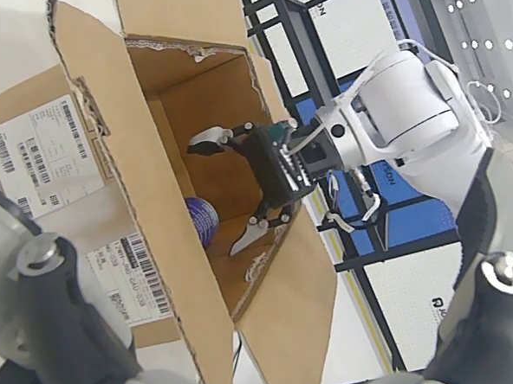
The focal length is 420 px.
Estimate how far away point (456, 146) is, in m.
0.430
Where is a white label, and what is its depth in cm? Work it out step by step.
Pixel: (42, 156)
Edge pixels: (24, 114), (64, 204)
Apparent size = √((64 − 24)² + (204 − 114)²) = 98 px
Physical size ≈ 7.6 cm
Distance from the camera = focal length × physical size ÷ apparent size = 420 × 7.6 ÷ 98 = 32.6 cm
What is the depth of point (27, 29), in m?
0.428
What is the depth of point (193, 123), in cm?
61.6
